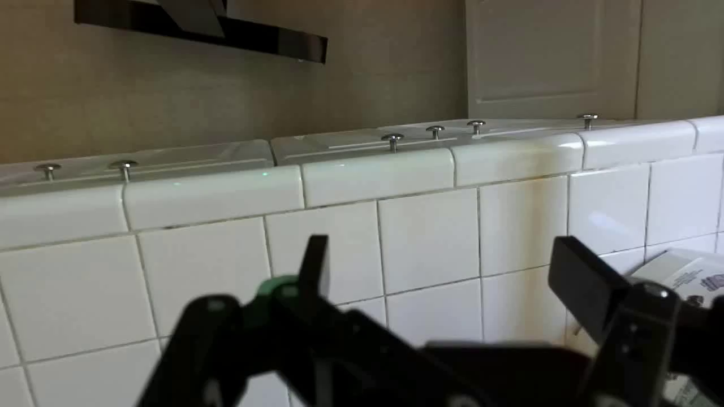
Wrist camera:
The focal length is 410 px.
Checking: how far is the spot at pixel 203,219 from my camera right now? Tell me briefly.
About 378 mm.
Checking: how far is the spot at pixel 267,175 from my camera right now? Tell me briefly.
About 386 mm.
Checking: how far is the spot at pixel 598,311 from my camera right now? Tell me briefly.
About 130 mm.
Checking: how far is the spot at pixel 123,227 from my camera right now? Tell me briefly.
About 363 mm.
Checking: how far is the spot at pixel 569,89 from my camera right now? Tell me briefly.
About 791 mm.
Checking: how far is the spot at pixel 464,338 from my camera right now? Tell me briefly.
About 474 mm.
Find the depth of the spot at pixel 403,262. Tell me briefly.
Roughly 437 mm from the viewpoint.
